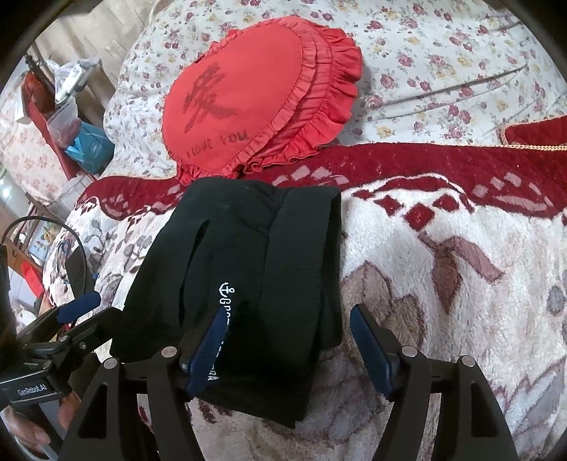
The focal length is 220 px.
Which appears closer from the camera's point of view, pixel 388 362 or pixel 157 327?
pixel 388 362

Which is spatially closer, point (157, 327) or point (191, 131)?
point (157, 327)

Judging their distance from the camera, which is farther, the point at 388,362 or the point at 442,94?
the point at 442,94

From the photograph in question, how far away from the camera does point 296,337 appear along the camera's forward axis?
0.378 ft

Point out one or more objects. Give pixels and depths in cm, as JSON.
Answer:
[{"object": "bed", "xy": [472, 266], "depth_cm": 11.2}]

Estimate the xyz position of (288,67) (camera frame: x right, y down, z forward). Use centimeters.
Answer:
(0.5, -25.7, 22.6)

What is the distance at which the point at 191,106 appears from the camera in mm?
290

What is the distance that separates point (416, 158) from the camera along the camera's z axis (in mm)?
200

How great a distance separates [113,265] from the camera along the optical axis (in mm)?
324

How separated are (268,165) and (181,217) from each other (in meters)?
0.158

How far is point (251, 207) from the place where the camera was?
0.513 feet

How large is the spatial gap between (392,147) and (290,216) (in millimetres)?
187

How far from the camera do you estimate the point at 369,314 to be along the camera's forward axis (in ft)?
0.311

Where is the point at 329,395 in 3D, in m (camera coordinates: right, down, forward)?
(0.028, 0.091, 0.113)

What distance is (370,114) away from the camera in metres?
0.294

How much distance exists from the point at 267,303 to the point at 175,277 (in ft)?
0.236

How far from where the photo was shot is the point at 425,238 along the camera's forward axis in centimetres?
14.4

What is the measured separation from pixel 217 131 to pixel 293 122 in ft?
0.383
